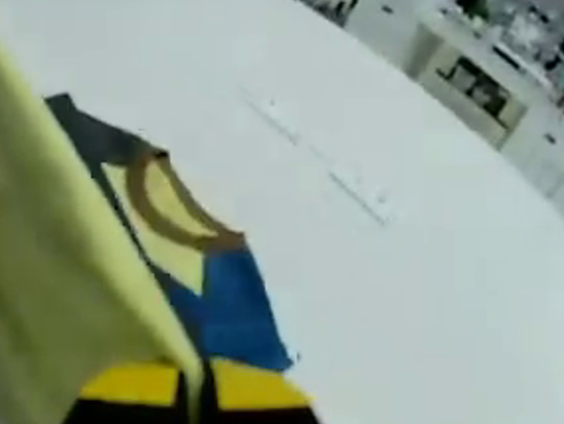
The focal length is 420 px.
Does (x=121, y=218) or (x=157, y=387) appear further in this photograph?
(x=121, y=218)

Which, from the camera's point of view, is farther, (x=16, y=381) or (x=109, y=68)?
(x=109, y=68)

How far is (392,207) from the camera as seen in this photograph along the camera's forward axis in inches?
21.16

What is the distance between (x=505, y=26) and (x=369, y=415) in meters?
5.97

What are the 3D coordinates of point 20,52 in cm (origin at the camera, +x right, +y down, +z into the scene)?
(-32.9, -20.3, 42.8)

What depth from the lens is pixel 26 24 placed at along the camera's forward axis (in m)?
0.47

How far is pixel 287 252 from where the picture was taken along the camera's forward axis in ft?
1.32

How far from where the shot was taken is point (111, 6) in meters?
0.61

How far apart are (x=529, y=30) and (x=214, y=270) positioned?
6014 millimetres

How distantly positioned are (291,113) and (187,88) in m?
0.16

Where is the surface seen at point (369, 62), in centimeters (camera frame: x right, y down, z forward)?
(21.7, -34.2, 92.7)

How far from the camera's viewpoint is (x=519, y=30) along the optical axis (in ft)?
15.22

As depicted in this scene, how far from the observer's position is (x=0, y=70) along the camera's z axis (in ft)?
0.58

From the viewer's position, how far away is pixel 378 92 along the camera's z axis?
81.3cm

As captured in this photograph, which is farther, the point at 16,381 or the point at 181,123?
the point at 181,123

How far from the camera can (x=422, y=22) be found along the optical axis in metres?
2.20

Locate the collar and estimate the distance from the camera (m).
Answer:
[171, 205], 0.357 m

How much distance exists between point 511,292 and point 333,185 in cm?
31.7

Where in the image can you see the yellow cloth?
(12, 232)
